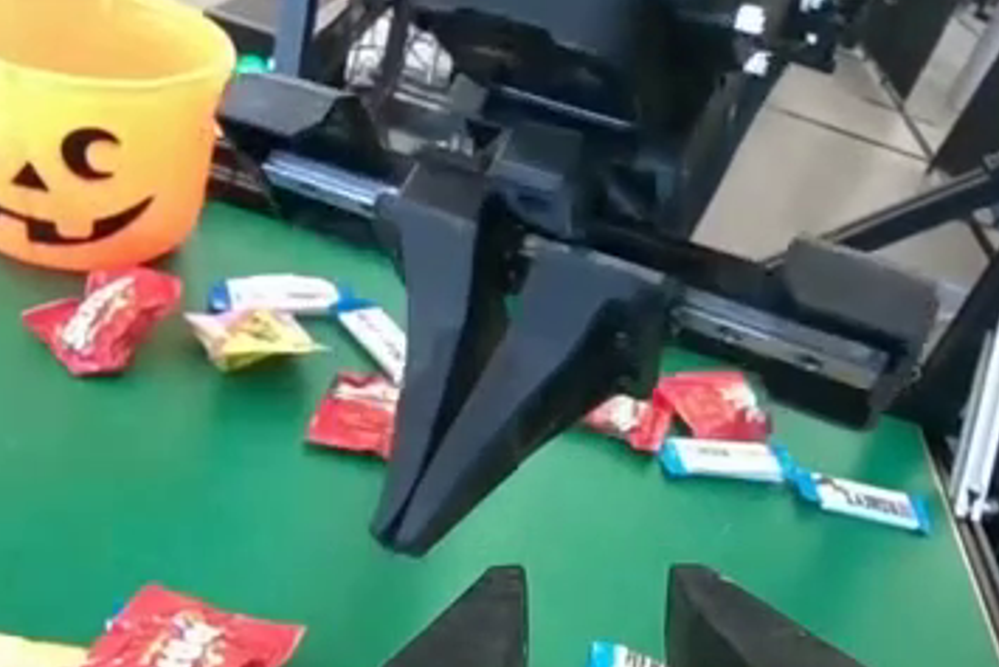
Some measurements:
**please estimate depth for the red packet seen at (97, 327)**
50.3 cm

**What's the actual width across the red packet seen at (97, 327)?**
7.8 cm

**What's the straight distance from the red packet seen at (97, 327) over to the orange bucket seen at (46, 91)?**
12.4 cm

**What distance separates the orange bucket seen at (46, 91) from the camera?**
47.1 cm

